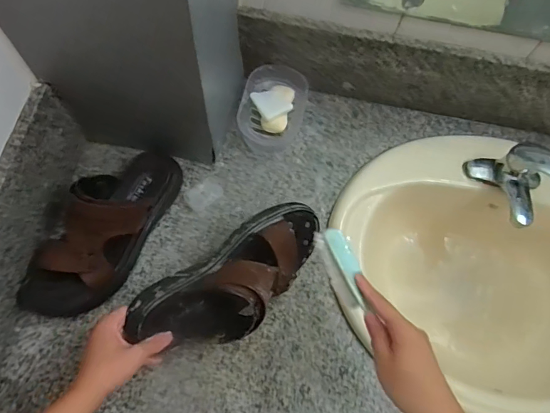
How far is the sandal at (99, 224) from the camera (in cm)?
61.4
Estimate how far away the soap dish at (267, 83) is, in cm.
72.3
